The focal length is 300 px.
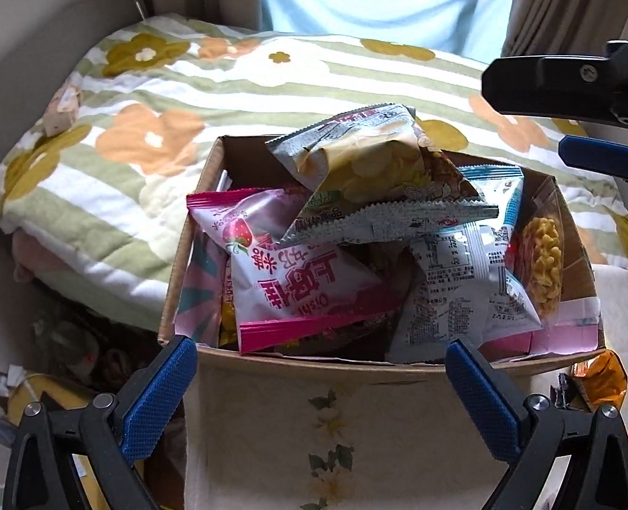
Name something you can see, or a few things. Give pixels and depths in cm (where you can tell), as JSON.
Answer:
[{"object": "orange packet", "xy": [601, 377]}, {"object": "white-and-blue bag", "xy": [467, 278], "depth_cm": 15.4}, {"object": "cardboard box", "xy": [323, 370], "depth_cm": 15.0}, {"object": "pink strawberry bag", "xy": [294, 269], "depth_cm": 16.9}, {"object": "pale floral cloth", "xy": [323, 466], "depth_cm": 19.8}]

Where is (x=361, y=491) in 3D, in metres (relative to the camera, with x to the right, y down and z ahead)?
(0.038, 0.197, 0.186)

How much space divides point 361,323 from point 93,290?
54.4cm

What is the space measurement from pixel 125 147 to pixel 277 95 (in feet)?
1.318

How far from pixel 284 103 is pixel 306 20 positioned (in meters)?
0.777

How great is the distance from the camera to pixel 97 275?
41.3cm

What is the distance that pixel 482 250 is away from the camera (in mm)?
153

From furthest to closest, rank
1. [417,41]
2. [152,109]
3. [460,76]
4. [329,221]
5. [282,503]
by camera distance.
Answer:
[417,41], [460,76], [152,109], [282,503], [329,221]

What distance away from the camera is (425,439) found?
0.206 meters

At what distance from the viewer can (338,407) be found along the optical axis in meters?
0.222

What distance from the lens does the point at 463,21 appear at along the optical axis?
89.6 cm

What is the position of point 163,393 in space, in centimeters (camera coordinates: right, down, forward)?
(-4.9, 4.4, 7.9)

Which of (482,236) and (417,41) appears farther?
(417,41)

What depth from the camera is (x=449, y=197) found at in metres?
0.139

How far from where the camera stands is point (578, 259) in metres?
0.181

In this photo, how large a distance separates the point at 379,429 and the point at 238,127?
651 mm

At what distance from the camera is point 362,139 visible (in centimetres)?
14.7

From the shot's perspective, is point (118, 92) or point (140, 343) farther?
point (140, 343)
